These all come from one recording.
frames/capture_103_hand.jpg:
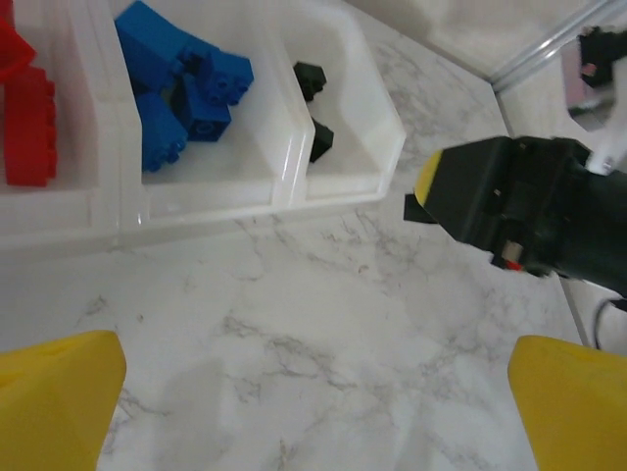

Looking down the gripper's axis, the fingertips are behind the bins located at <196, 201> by 6 in.
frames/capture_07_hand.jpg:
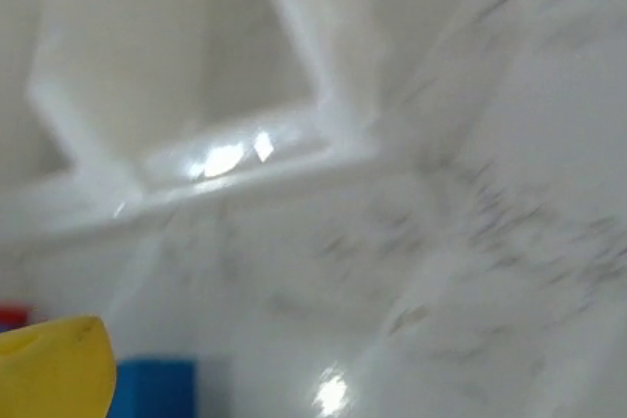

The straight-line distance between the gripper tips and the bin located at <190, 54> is 10 in.
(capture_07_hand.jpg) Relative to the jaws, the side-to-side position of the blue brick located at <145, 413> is 4 in left.
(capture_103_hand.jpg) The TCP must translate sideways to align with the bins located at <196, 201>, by 3 in left.
